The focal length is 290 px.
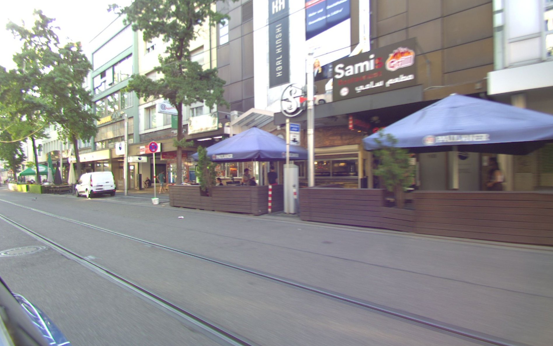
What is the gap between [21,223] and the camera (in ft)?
31.4

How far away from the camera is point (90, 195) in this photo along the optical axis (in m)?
20.7

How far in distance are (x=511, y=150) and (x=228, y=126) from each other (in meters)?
11.9

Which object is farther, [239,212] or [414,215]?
[239,212]

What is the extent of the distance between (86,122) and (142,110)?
4770 millimetres

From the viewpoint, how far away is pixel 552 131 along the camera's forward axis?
18.4 ft

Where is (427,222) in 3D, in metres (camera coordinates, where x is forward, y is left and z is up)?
(6.62, -3.39, -1.09)

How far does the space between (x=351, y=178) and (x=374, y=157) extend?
5.23 ft

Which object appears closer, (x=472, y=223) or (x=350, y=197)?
(x=472, y=223)

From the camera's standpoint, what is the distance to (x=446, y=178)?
449 inches

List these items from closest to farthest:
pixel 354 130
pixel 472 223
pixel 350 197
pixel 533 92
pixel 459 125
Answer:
pixel 472 223 → pixel 459 125 → pixel 350 197 → pixel 533 92 → pixel 354 130

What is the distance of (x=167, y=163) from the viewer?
77.9ft

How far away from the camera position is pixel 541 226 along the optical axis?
5.49 metres

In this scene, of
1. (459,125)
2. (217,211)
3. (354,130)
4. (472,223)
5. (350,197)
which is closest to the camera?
(472,223)

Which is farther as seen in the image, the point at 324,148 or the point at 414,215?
the point at 324,148

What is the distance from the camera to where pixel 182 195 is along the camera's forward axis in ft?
42.5

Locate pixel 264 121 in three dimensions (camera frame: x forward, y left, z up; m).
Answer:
(16.53, 0.67, 2.85)

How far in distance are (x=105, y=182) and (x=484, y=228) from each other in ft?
73.7

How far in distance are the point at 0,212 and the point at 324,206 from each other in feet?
48.4

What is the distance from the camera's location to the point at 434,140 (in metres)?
6.66

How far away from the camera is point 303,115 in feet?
39.5

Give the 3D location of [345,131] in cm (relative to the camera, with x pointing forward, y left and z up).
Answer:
(1321, -308, 183)

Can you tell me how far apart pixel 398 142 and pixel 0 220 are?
13540 mm
